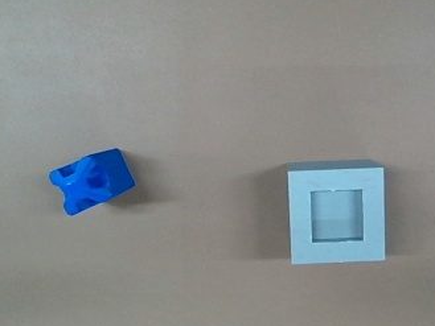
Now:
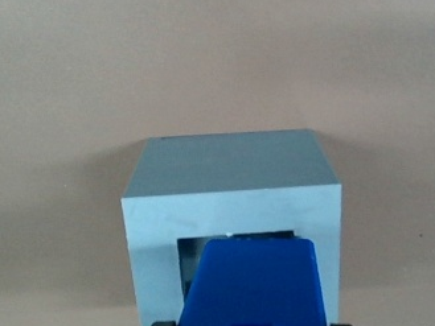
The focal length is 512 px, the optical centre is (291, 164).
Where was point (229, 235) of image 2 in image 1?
[333, 190]
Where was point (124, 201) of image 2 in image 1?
[289, 172]
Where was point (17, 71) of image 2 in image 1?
[231, 129]
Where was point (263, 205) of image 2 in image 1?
[348, 176]
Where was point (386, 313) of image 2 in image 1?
[417, 273]
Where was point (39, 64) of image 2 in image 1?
[241, 126]
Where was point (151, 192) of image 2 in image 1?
[299, 170]
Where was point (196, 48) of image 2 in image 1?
[313, 118]
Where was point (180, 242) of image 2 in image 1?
[311, 193]
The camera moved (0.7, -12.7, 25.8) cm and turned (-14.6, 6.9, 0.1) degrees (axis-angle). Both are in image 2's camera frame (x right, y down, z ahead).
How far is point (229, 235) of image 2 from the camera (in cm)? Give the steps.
Match in image 1: (333, 190)
Lens distortion: small
Corrected for the turn = (333, 190) rotated by (14.6, -6.9, -0.1) degrees = (271, 58)
Shift in y = 58 - 235 = -177 px
Pixels from centre = 58 - 164 = -106 px
Depth = (focal length * move down - pixels from centre * move ahead) / shift = (512 * (-12.7) - (-106) * 25.8) / (-177) = (-6502.4 - (-2734.8)) / (-177) = -3767.6 / (-177) = 21.3 cm
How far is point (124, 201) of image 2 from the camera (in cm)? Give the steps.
Match in image 1: (289, 172)
Lens distortion: small
Corrected for the turn = (289, 172) rotated by (14.6, -6.9, -0.1) degrees = (226, 39)
Shift in y = 39 - 201 = -162 px
Pixels from centre = 39 - 164 = -125 px
Depth = (focal length * move down - pixels from centre * move ahead) / shift = (512 * (-12.7) - (-125) * 25.8) / (-162) = (-6502.4 - (-3225)) / (-162) = -3277.4 / (-162) = 20.2 cm
